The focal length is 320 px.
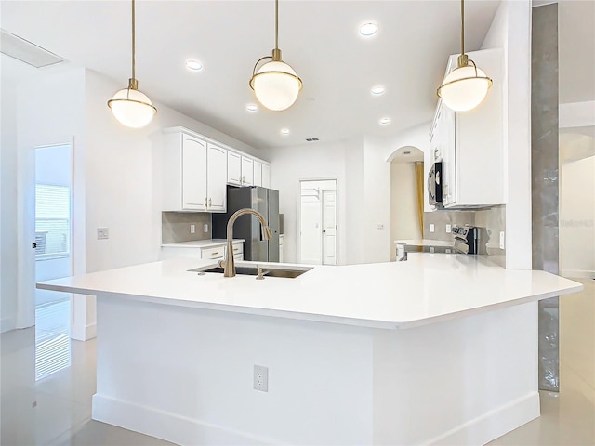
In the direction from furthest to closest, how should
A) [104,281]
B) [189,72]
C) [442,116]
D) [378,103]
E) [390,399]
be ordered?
[378,103], [189,72], [442,116], [104,281], [390,399]

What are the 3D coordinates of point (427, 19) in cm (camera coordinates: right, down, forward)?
(98, -153, 242)

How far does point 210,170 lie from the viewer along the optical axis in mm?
4602

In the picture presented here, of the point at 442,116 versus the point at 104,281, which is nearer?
the point at 104,281

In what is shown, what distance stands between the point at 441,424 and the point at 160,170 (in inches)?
152

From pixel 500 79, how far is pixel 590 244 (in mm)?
5026

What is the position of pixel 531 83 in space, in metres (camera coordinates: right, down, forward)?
(1.55, -0.93, 2.13)

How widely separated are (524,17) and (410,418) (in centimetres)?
244

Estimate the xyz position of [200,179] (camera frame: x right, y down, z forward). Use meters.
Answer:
(-1.32, -0.59, 4.38)

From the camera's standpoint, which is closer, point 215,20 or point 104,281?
point 104,281

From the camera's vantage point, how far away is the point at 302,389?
1482 millimetres

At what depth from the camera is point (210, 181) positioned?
15.1ft

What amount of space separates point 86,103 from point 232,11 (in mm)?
1822

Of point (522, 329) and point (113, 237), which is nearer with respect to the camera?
point (522, 329)

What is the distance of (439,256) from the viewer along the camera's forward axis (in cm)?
295

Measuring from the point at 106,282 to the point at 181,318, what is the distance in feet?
1.51

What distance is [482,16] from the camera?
7.79 ft

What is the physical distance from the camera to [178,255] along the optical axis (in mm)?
4062

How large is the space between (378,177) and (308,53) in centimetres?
338

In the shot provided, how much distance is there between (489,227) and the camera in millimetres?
2668

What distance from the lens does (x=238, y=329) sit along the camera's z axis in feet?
5.23

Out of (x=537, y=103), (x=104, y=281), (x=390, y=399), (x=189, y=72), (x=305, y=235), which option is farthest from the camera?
(x=305, y=235)

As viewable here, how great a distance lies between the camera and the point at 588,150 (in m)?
4.96
